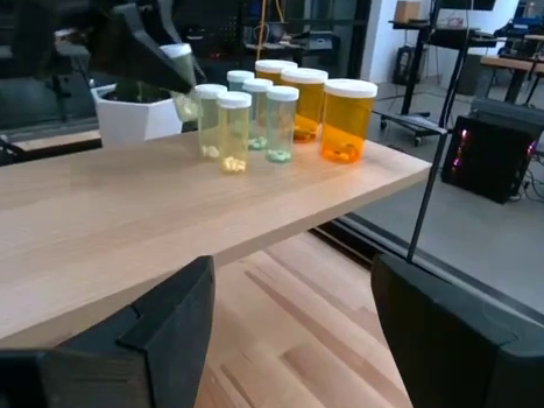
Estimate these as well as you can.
Is point 327,16 nearer to the camera than point 127,317, or the other way round?
Point 127,317
Which one is less deep in the scene, point 64,271 or point 495,230?
Point 64,271
Please determine whether point 465,286 is closer to the camera than point 235,146.
No
60 centimetres: is point 351,395 farther than that from the camera?
No
Measure the straight-line distance from point 327,16 to point 235,146. Use cm.
Roughly 441.5 centimetres
How far is point 64,271 to point 127,317, in cm?
Roughly 14.7 centimetres
